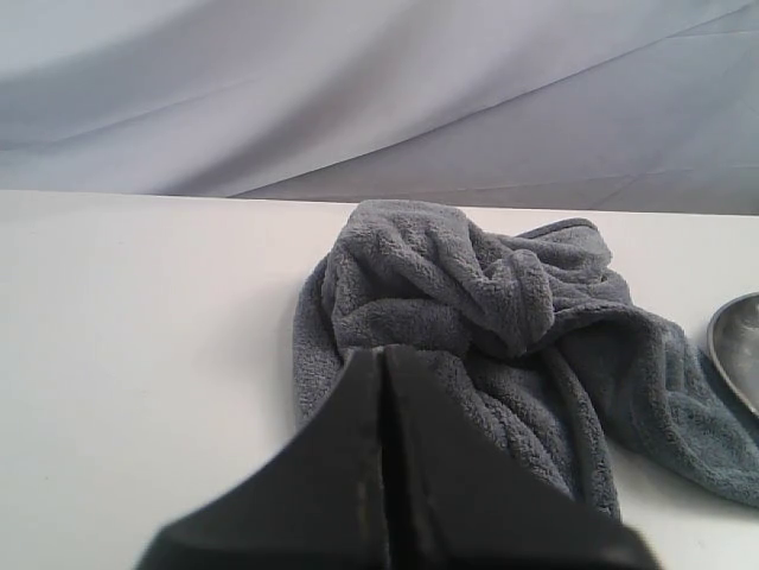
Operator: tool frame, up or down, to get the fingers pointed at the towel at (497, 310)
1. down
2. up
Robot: 1.
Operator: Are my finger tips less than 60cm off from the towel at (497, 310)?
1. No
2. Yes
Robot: 2.
